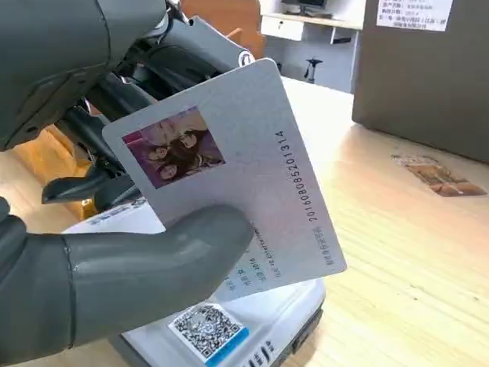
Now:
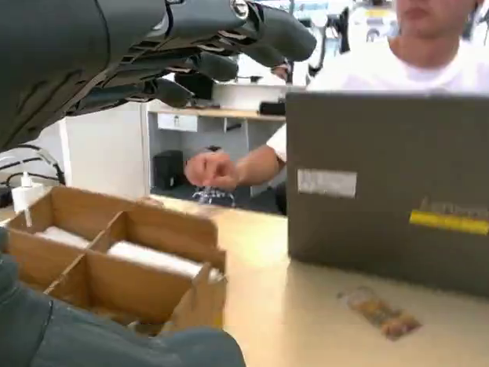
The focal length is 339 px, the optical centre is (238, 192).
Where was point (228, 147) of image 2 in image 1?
[332, 62]
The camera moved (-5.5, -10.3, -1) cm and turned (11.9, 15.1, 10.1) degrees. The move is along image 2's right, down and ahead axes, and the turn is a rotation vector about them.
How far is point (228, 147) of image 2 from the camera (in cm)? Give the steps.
Match in image 1: (332, 62)
Lens distortion: small
With the camera's turn undone = (332, 62) rotated by (-11.9, -15.1, -10.1) degrees = (222, 135)
Shift in y = 135 - 147 = -12 px
Pixels from centre = 135 - 192 = -57 px
Depth = (focal length * move down - pixels from centre * move ahead) / shift = (339 * (-10.3) - (-57) * (-1)) / (-12) = (-3491.7 - 57) / (-12) = -3548.7 / (-12) = 295.7 cm
